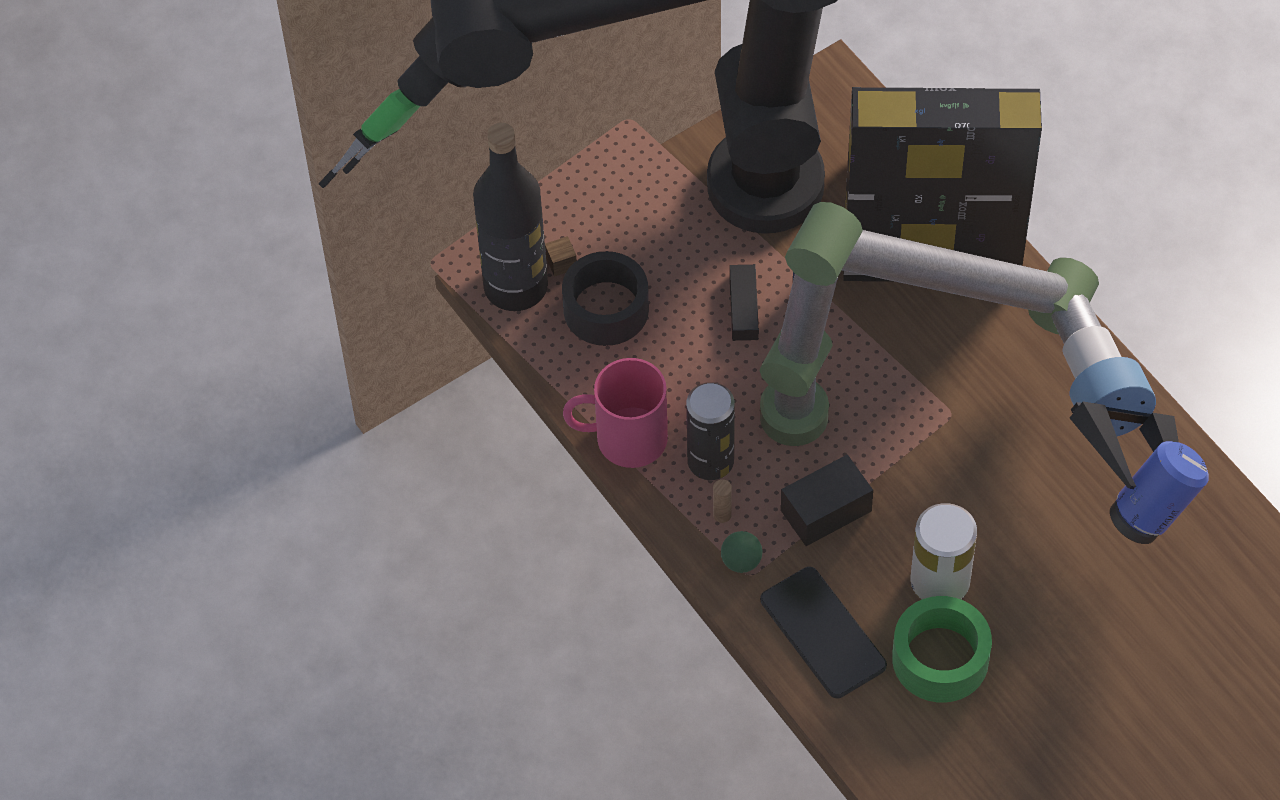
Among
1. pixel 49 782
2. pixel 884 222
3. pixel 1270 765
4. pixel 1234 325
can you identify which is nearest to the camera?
pixel 1270 765

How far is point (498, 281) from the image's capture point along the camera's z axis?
12.398 feet

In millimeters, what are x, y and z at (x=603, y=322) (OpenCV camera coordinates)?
(-42, -89, 3759)

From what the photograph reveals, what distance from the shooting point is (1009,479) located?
3697mm

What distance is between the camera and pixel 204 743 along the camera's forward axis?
4.347 meters

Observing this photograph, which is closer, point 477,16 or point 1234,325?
point 477,16

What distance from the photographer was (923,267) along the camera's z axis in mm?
3490

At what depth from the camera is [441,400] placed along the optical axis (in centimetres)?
461.4

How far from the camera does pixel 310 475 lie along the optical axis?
4.555 m

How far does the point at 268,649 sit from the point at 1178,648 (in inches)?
54.08

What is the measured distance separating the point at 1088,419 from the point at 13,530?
5.522ft

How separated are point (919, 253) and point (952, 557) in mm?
328

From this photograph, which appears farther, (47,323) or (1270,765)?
(47,323)

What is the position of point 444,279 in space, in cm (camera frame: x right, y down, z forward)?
(-23.0, -14.2, 385.2)

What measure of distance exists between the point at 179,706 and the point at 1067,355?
140.0 centimetres

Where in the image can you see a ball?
(741, 551)

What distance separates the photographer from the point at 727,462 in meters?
3.680

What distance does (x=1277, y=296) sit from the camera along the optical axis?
4.674 meters
